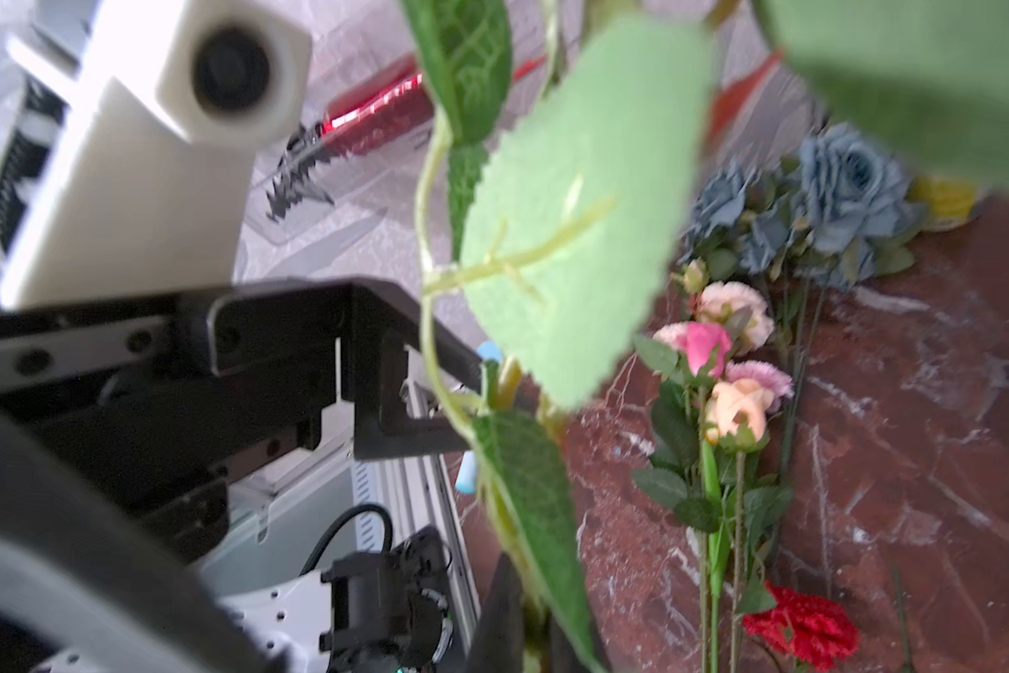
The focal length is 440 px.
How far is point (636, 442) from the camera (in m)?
0.487
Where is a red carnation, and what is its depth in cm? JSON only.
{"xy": [807, 629], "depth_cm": 30.9}
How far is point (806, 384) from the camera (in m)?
0.443
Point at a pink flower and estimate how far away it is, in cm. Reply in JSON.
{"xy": [773, 380], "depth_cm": 40.4}
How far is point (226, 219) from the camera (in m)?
0.129
